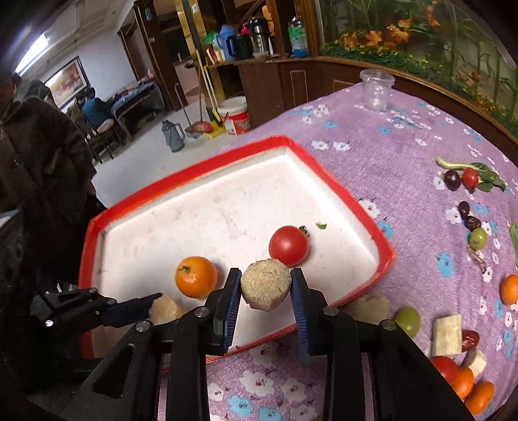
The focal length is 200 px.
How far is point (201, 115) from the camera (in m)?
2.016
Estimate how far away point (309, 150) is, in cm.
26.7
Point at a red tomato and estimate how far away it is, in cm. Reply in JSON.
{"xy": [288, 246], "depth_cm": 14.9}
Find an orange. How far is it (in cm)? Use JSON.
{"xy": [195, 274], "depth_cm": 14.0}
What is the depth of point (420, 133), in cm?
26.6
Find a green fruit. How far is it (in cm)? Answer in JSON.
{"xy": [407, 317], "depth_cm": 10.8}
